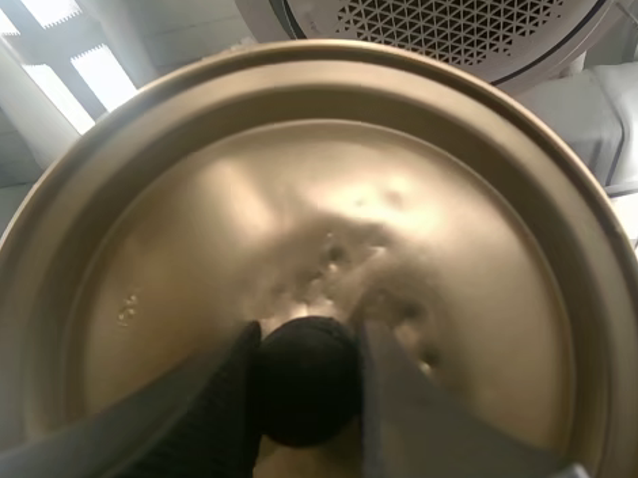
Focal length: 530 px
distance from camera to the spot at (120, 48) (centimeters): 141.2
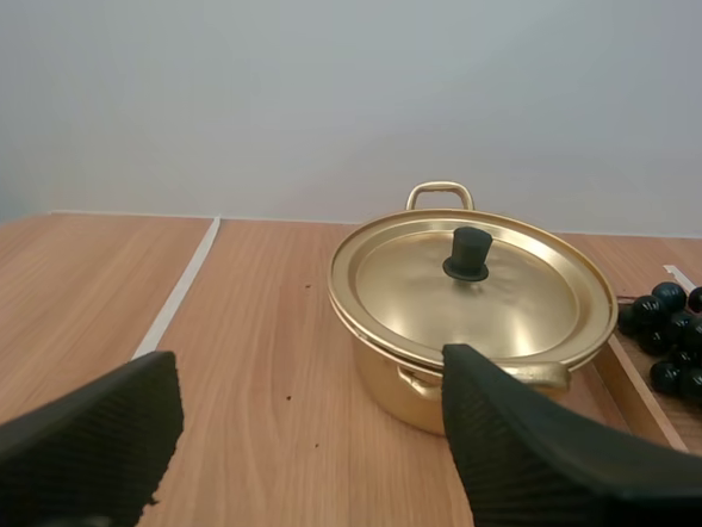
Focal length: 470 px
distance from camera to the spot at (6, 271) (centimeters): 40.5
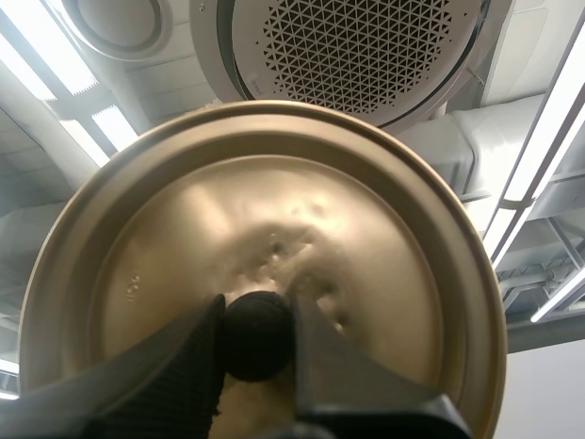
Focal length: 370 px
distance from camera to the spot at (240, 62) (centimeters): 111.2
